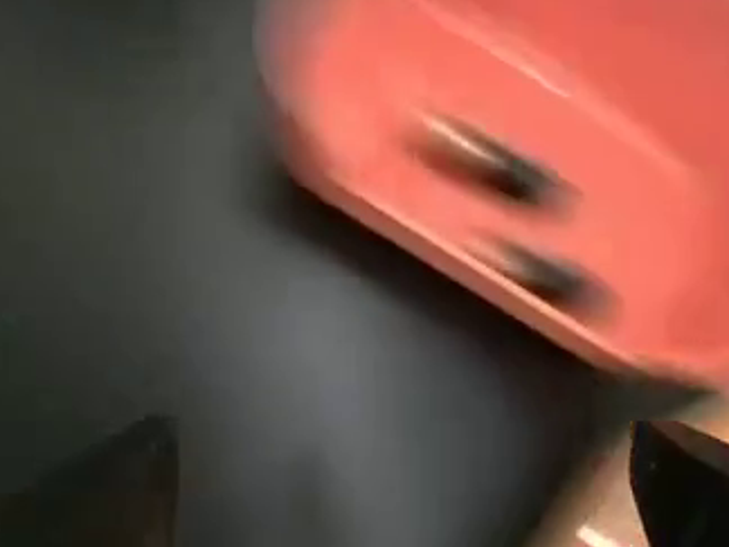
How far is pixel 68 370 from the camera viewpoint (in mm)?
209

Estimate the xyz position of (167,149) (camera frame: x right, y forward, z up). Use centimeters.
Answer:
(-6.3, 23.2, 3.9)

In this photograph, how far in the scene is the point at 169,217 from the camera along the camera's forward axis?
0.227 m

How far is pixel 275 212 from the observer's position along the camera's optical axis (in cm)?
23.6

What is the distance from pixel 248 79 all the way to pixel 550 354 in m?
0.136

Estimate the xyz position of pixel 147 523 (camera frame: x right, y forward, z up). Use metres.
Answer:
(-0.028, 0.090, -0.032)

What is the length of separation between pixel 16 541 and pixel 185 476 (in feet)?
0.501

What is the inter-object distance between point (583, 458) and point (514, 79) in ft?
0.433

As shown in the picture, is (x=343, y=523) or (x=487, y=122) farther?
(x=487, y=122)

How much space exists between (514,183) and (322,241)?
0.069 metres

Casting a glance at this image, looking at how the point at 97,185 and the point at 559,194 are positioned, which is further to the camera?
the point at 559,194

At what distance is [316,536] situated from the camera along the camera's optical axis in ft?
0.711

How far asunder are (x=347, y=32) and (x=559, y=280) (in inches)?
4.29

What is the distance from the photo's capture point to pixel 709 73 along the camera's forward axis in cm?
24.3

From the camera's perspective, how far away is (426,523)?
22.7cm

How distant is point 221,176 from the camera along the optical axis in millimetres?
234

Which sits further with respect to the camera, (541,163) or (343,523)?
(541,163)

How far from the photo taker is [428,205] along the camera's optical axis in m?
0.242

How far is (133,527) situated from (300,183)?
166 mm

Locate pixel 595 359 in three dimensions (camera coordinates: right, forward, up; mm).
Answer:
(72, 229, -27)

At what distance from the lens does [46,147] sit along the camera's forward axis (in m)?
0.221
